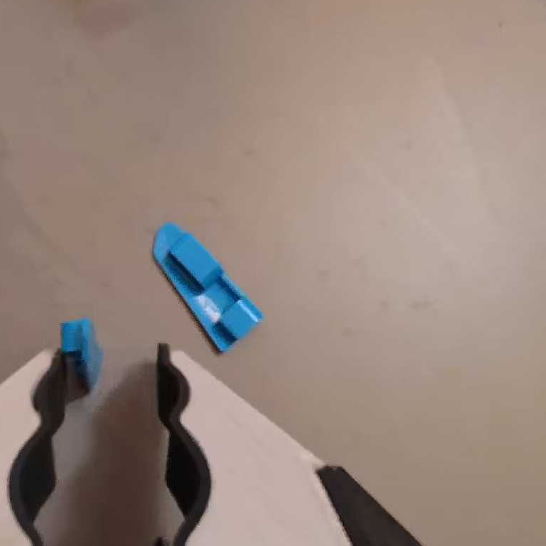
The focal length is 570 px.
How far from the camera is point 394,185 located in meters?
0.18

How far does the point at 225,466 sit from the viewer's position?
0.09 metres

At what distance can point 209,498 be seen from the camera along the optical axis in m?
0.08

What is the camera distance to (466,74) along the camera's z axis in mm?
195

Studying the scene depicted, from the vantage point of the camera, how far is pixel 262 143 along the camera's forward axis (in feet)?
0.59

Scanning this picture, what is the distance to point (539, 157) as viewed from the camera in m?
0.19

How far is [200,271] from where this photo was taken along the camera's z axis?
6.33 inches

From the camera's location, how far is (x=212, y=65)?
182mm
